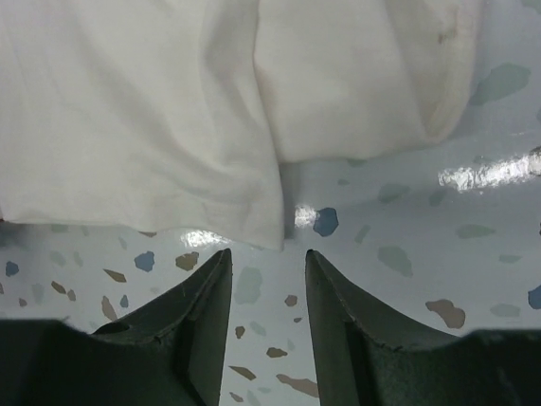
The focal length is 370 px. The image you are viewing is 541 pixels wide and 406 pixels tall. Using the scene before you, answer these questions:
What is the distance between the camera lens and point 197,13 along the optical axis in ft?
0.567

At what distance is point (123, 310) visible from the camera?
25.6 centimetres

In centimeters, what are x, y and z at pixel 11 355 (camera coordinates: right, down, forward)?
(-2.2, 1.3, 3.1)

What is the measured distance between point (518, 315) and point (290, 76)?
14.8 centimetres

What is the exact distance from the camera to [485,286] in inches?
6.53

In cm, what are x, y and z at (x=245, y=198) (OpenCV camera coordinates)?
(-1.3, -0.2, 19.4)

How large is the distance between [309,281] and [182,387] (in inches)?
3.10

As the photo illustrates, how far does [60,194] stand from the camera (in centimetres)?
22.2

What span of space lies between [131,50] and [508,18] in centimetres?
16.7

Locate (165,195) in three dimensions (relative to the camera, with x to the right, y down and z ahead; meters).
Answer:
(-0.058, -0.004, 0.206)

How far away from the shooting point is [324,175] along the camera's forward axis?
17.6 centimetres

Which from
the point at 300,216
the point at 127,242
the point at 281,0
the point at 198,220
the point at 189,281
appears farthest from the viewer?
the point at 127,242

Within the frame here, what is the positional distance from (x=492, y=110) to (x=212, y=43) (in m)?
0.123

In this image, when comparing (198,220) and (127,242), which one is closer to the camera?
(198,220)

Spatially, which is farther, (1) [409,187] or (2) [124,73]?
(2) [124,73]

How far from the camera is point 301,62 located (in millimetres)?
164

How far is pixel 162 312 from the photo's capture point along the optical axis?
3.27 inches

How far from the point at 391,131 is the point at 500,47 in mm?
48

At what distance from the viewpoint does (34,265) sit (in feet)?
0.902

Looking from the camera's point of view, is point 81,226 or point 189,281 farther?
point 81,226

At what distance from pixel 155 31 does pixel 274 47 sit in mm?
62

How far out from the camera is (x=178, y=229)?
216 mm

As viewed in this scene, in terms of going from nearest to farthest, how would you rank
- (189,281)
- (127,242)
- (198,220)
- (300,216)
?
(189,281), (300,216), (198,220), (127,242)
